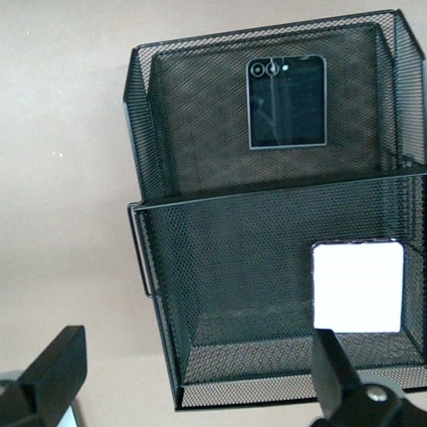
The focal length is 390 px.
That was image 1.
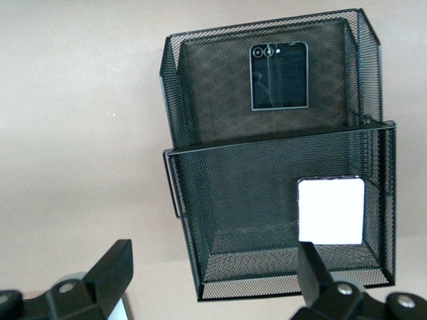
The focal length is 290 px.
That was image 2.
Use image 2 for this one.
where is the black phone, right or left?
right
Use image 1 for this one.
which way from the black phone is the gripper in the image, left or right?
left
